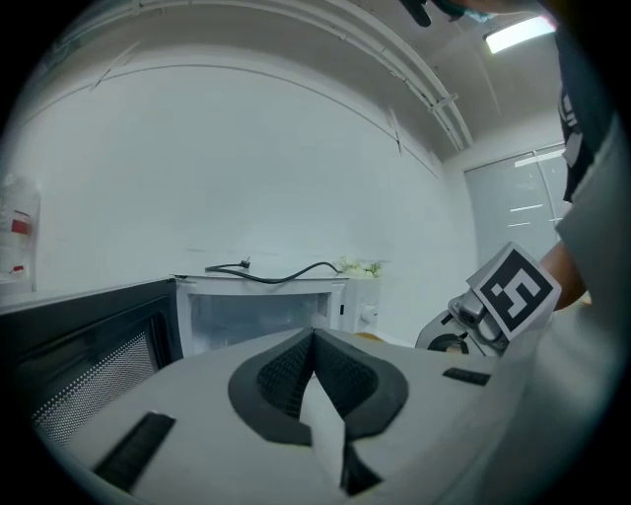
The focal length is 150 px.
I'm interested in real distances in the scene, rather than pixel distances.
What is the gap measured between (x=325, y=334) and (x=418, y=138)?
2.50 metres

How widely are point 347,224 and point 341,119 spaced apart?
778 mm

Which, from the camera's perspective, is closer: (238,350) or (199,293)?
(238,350)

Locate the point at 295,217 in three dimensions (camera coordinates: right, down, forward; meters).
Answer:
(-0.088, -0.152, 0.624)

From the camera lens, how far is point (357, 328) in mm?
324

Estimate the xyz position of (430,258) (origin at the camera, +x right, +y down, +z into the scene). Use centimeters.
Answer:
(107.6, 5.7, 119.8)

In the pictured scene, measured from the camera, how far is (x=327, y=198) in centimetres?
70.9

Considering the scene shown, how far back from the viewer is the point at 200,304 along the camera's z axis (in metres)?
0.36

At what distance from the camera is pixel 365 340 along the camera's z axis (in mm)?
85

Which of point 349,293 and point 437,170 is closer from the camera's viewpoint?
point 349,293

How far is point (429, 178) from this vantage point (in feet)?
4.56

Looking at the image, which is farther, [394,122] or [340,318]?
[394,122]

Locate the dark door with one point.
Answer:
(80,346)

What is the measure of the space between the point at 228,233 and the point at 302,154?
51.7cm

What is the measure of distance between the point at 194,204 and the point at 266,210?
10.95 inches

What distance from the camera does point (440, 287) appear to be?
4.321 ft

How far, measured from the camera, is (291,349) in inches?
3.05

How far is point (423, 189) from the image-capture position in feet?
4.11
